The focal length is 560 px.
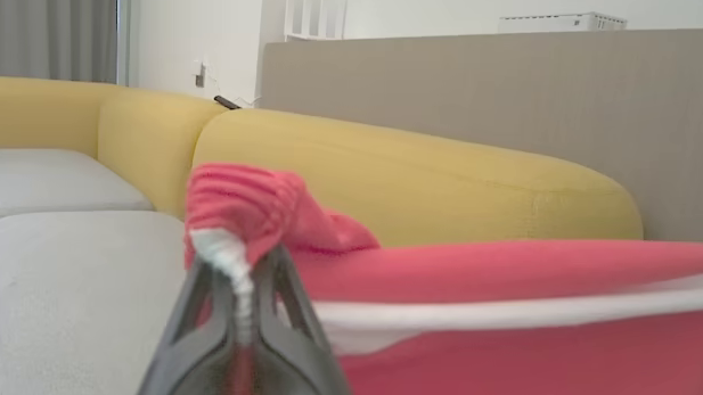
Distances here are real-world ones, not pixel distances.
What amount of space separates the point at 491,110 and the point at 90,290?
2.796 ft

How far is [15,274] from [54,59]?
2.638 m

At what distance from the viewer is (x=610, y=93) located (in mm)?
1015

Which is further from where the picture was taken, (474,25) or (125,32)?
(125,32)

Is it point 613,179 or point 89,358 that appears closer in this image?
point 89,358

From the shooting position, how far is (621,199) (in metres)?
0.900

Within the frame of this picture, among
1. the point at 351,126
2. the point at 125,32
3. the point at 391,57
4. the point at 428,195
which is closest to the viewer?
the point at 428,195

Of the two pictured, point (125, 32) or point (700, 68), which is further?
point (125, 32)

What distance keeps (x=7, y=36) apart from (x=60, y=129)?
971mm

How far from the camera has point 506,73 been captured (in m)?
1.169

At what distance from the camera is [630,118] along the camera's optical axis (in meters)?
0.990

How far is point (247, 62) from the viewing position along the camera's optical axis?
1.967 m

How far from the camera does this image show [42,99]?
2.468 metres

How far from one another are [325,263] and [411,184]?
32.46 inches

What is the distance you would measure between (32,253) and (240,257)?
3.909ft

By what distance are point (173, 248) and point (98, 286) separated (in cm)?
29.8

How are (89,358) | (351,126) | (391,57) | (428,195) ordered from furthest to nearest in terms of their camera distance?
(391,57) > (351,126) > (428,195) > (89,358)

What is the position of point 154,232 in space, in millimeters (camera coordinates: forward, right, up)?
(1346, -493, -89)

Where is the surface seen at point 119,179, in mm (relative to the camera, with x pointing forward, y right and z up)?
(1983, -866, 70)

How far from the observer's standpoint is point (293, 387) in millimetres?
73

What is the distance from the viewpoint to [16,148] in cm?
240.3

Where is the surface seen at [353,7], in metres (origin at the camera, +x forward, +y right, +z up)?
(1.959, 0.003, 0.649)

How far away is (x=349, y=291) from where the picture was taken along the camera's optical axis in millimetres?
127
